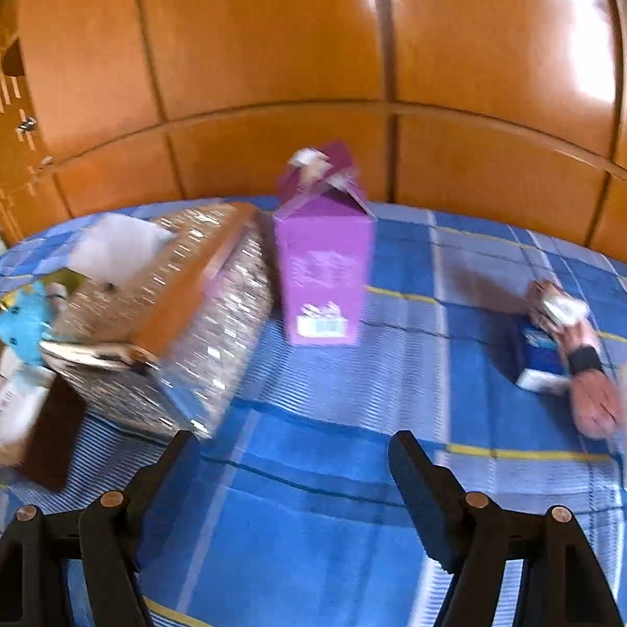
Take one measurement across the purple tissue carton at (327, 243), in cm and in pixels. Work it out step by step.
Actual size ≈ 6.2 cm
Endpoints: (275, 244), (373, 243)
Size in pixels = √((373 − 275)² + (244 − 243)²) = 98 px
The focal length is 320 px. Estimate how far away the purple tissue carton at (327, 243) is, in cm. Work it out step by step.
Distance from the camera = focal length × actual size ÷ size in pixels = 320 × 6.2 ÷ 98 = 20.2 cm
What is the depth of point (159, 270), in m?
0.176
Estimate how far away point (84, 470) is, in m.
0.202
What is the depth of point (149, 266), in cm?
18.1
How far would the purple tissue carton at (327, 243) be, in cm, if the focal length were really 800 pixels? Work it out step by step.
Distance from the camera = focal length × actual size ÷ size in pixels = 800 × 6.2 ÷ 98 = 50.6 cm
